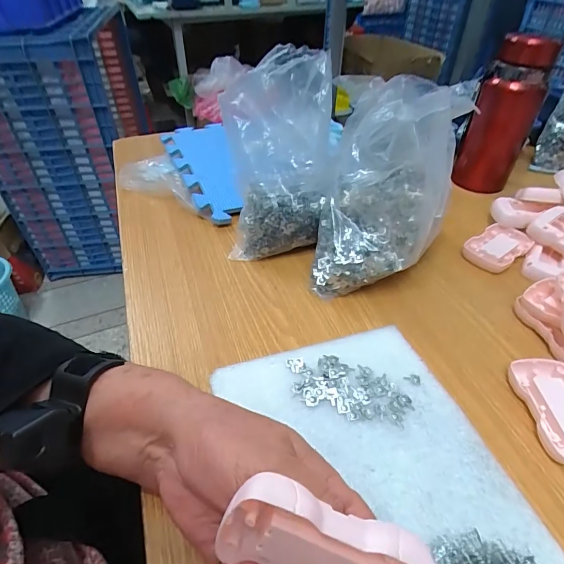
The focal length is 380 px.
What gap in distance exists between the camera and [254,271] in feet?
1.456

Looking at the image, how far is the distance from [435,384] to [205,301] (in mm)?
238

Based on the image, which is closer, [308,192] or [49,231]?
[308,192]

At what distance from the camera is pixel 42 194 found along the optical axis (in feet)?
4.614

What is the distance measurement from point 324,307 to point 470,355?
0.488ft

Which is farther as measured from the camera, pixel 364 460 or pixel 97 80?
pixel 97 80

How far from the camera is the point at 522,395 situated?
31.9cm

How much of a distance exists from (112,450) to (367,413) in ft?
0.612

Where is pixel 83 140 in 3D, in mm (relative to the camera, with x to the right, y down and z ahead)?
(-691, -494, 1309)

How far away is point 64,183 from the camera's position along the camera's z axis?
4.583ft

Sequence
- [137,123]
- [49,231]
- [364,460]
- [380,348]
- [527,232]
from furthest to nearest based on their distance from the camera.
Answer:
[137,123] > [49,231] > [527,232] > [380,348] > [364,460]

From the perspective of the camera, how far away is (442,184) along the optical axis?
0.406m

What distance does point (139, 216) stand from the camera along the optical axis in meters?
0.559

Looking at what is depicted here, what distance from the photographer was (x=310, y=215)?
17.16 inches

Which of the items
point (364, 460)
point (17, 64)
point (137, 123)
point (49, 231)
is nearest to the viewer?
point (364, 460)

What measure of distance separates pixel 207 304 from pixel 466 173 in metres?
0.485

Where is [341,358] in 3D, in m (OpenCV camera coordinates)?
(0.054, 0.069, 0.341)

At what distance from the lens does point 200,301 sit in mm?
404

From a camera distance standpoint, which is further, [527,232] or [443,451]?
[527,232]

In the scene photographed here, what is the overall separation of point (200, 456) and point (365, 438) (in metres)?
0.152

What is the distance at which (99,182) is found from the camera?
4.630ft

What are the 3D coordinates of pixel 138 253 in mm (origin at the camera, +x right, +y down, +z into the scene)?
(-183, -37, 479)

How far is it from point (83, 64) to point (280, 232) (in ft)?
3.840
